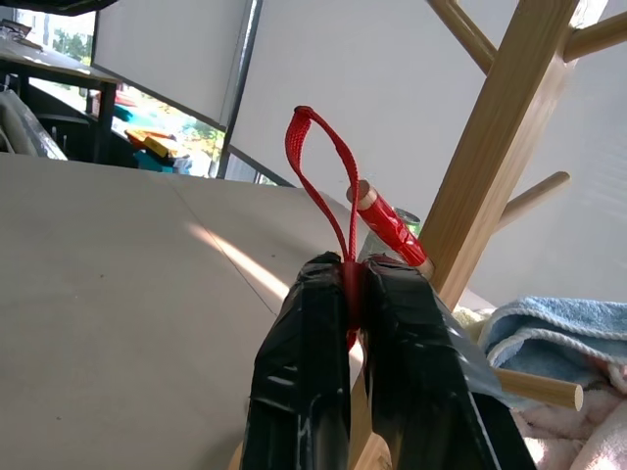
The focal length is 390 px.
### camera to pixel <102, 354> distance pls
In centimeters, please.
27.3 cm

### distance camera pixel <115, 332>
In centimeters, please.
29.6 cm

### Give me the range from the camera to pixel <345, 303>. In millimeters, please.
81 mm

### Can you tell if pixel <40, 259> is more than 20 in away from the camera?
no

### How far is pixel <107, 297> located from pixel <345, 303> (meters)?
0.311 m

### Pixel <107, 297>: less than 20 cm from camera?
no

